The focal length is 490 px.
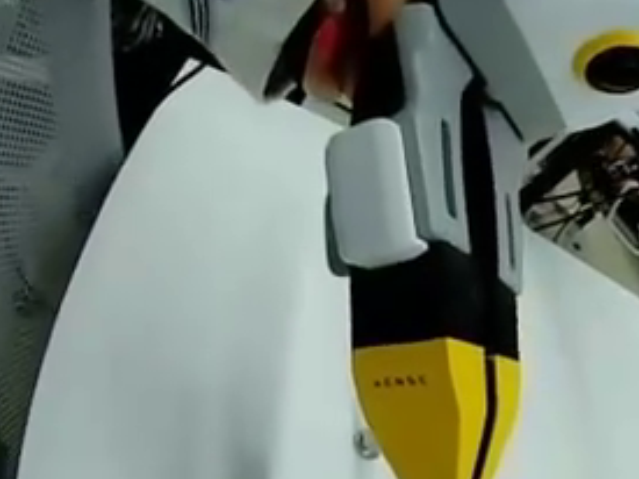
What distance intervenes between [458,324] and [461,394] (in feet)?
0.05

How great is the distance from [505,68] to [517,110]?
0.02 metres

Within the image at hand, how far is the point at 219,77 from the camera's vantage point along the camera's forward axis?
0.42 meters

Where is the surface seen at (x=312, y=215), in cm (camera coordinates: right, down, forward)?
(-0.5, -1.8, 36.4)

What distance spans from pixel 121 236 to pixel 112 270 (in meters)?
0.03

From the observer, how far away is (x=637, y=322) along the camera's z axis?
57.2cm

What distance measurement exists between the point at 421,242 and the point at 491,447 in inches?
2.29

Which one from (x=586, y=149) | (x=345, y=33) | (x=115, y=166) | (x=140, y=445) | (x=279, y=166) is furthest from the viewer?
(x=586, y=149)

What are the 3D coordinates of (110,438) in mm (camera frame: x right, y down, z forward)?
(-100, 84, 198)

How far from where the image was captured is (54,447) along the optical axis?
0.18 meters

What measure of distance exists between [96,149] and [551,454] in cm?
39.2

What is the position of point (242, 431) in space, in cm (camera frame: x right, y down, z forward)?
(-4.1, 9.3, 23.2)

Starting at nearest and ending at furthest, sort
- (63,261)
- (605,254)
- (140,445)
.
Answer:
1. (140,445)
2. (63,261)
3. (605,254)

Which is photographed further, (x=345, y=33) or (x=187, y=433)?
(x=187, y=433)

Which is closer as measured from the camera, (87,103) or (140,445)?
(140,445)

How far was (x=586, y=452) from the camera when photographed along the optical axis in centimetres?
34.6

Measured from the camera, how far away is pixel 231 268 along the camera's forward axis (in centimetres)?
29.6

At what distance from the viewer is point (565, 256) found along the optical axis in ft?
1.82

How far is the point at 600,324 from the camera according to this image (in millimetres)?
501

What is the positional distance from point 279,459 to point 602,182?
2.22m

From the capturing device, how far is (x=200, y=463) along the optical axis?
211 mm

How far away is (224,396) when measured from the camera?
240 millimetres

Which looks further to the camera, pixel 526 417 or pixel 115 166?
pixel 526 417
